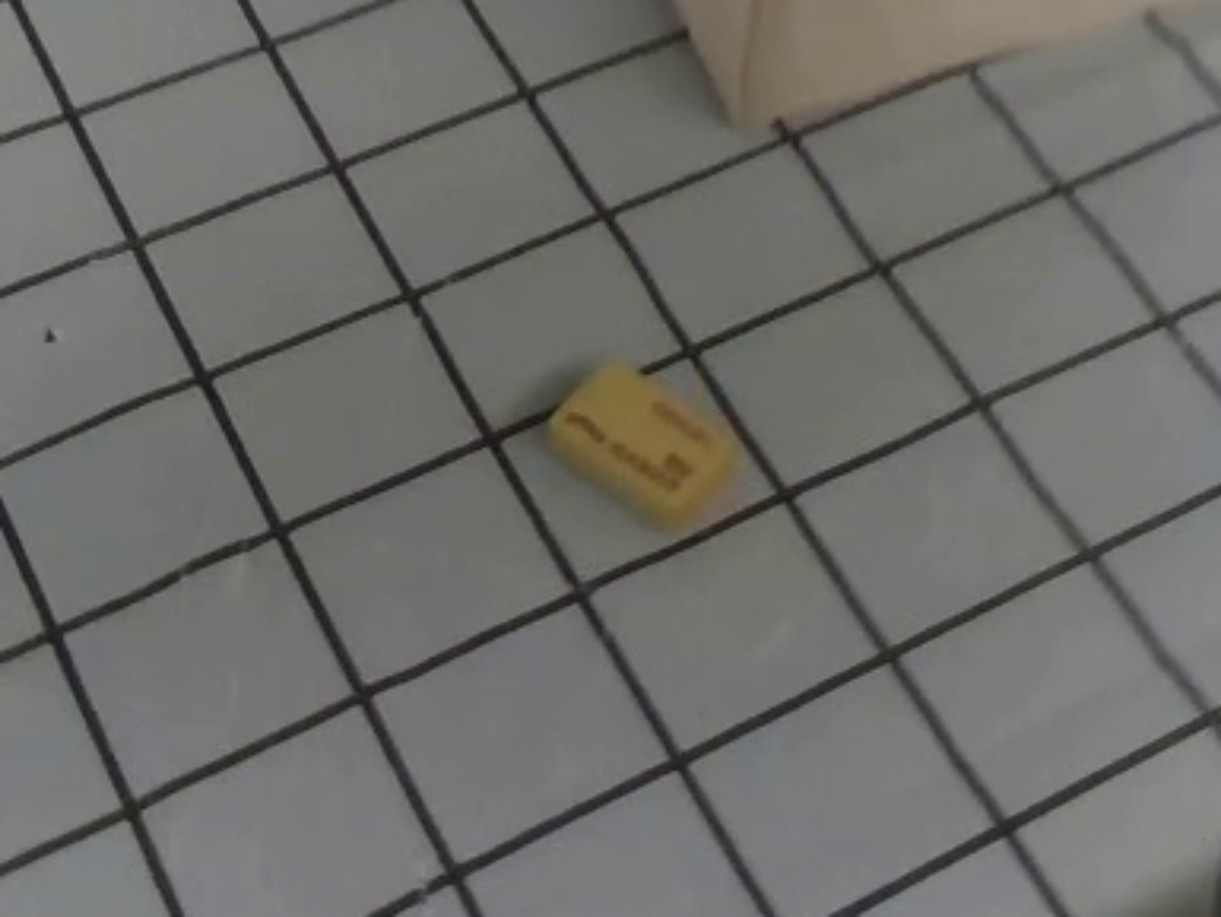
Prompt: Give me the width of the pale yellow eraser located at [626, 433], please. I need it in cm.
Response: 2.6 cm

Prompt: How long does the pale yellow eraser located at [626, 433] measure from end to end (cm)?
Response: 3.8 cm

